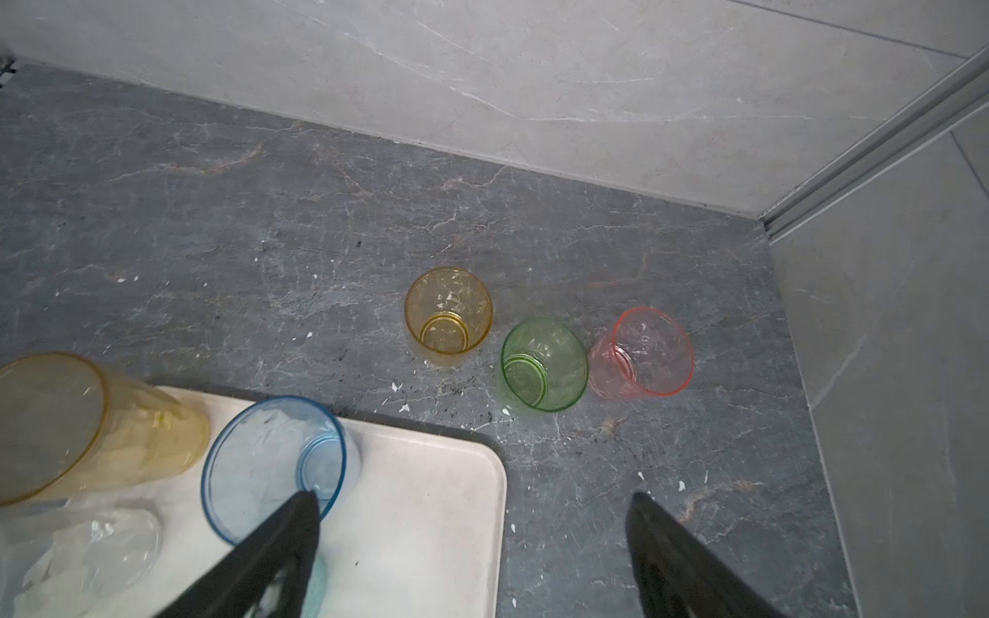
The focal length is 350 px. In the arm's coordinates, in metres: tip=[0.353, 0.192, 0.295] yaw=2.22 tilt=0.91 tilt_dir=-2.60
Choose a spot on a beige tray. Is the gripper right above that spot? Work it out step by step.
Beige tray: pixel (410, 539)
Where the gripper would land: (439, 491)
Offset right in the picture ≈ -0.025 m
Offset up in the picture ≈ -0.038 m
Picture right, in the arm's axes = (cos(yaw), sin(yaw)) = (cos(2.22), sin(2.22)) = (-0.605, 0.797)
Picture up, in the arm's axes = (-sin(yaw), cos(yaw)) = (-0.797, -0.605)
Move = offset right × picture right + offset up × picture up = -0.025 × (-0.605, 0.797) + (-0.038) × (-0.797, -0.605) = (0.045, 0.003) m
Goal = tip + move = (0.353, 0.192) + (0.045, 0.003) = (0.398, 0.195) m
Length of the move = √(0.045² + 0.003²) = 0.045 m
Lined up (within 0.02 m)? 0.045 ≥ 0.02, so no
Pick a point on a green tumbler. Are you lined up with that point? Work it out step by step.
Green tumbler: pixel (544, 357)
Where the gripper would land: (439, 491)
Offset right in the picture ≈ 0.110 m
Offset up in the picture ≈ 0.129 m
Picture right, in the arm's axes = (cos(yaw), sin(yaw)) = (cos(2.22), sin(2.22)) = (-0.605, 0.797)
Picture up, in the arm's axes = (-sin(yaw), cos(yaw)) = (-0.797, -0.605)
Move = offset right × picture right + offset up × picture up = 0.110 × (-0.605, 0.797) + 0.129 × (-0.797, -0.605) = (-0.169, 0.010) m
Goal = tip + move = (0.353, 0.192) + (-0.169, 0.010) = (0.184, 0.202) m
Length of the move = √((-0.169)² + 0.010²) = 0.169 m
Lined up (within 0.02 m)? 0.169 ≥ 0.02, so no
